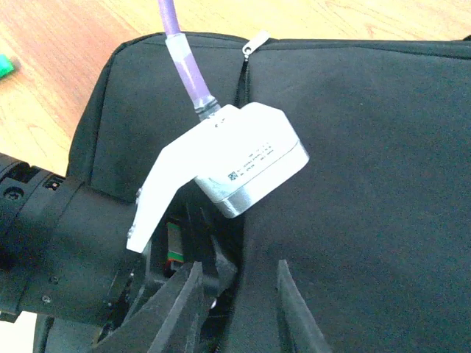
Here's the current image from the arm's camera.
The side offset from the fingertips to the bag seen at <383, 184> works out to 8.0 cm to the right.
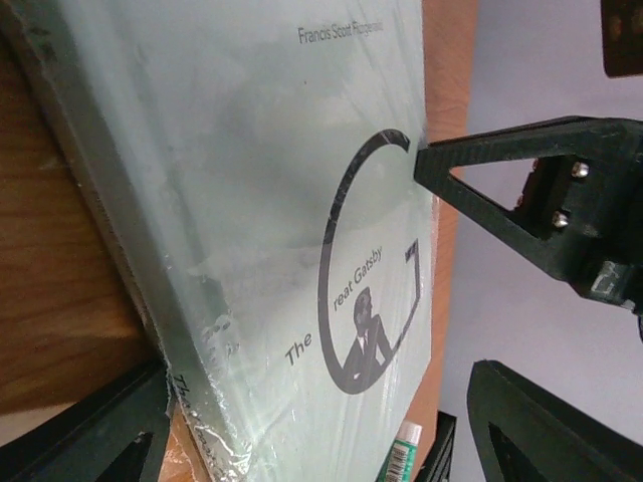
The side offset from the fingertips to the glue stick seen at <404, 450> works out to 5.4 cm to the right.
